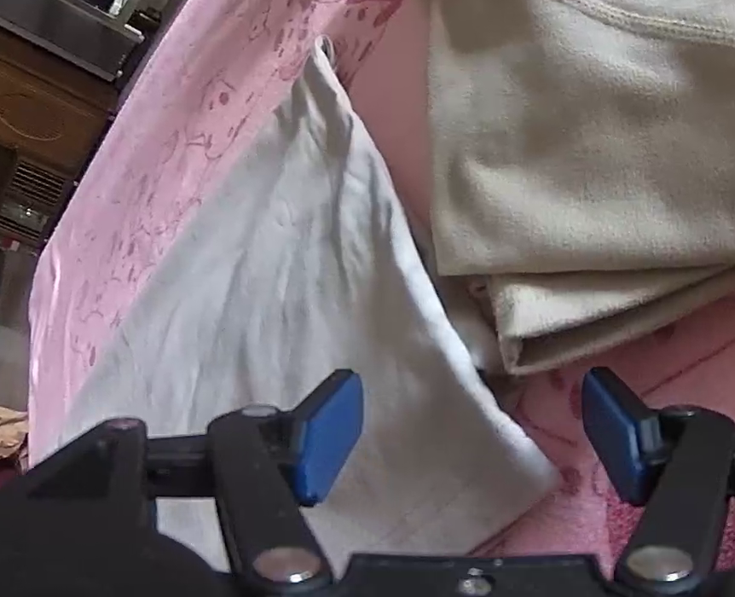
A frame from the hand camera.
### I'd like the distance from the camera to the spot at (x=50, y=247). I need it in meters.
about 0.702 m

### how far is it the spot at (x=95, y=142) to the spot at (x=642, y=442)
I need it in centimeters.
about 257.9 cm

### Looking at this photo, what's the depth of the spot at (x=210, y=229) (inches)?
about 13.9 in

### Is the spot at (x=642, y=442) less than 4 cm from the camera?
nope

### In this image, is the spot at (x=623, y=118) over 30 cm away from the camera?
nope

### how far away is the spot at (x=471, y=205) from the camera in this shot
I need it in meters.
about 0.182 m

